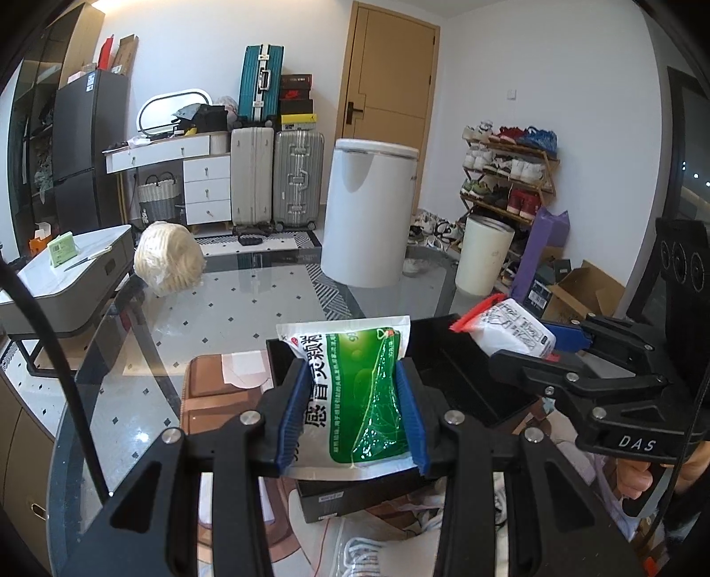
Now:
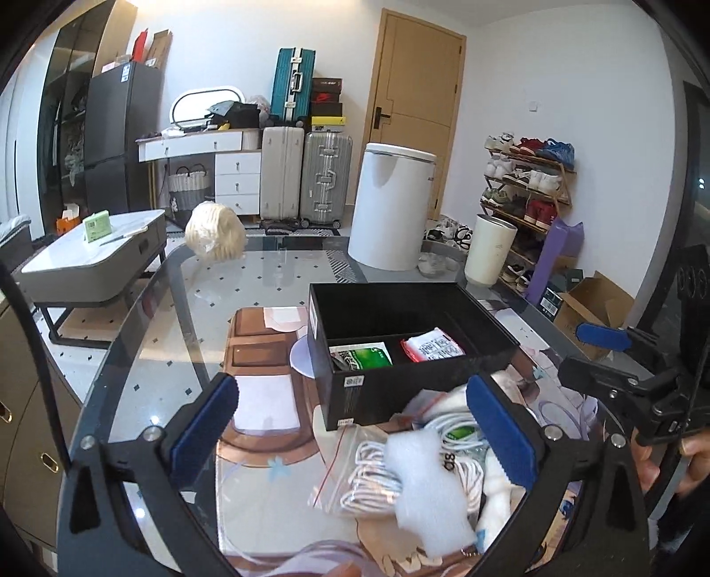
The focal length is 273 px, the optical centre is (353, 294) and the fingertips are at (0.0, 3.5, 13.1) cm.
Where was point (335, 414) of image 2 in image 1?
[313, 514]
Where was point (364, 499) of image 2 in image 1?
out of view
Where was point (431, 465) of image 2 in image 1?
out of view
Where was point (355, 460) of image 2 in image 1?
[343, 562]
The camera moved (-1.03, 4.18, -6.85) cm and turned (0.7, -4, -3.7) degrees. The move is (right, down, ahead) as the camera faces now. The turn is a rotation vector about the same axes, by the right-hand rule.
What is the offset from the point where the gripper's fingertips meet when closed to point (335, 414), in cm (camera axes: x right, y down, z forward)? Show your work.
In image 1: (313, 514)
Lens distortion: too large to triangulate
Depth by eye ≈ 19.0 cm
Right of the camera ≈ -1.4 cm
Down from the camera ≈ 9.0 cm
Offset = (right, down, depth) − fingertips = (-1.4, 9.0, 19.0) − (0.0, 3.5, 13.1) = (-1.4, 5.5, 5.9) cm
Would closing now pinch that exact spot? no
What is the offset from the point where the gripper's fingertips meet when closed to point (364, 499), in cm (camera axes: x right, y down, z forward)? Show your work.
In image 1: out of view, so can't triangulate
Depth by eye ≈ 13.9 cm
Right of the camera ≈ 0.7 cm
Down from the camera ≈ 13.2 cm
Offset = (right, down, depth) − fingertips = (0.7, 13.2, 13.9) − (0.0, 3.5, 13.1) = (0.7, 9.7, 0.8) cm
Would closing now pinch that exact spot? no
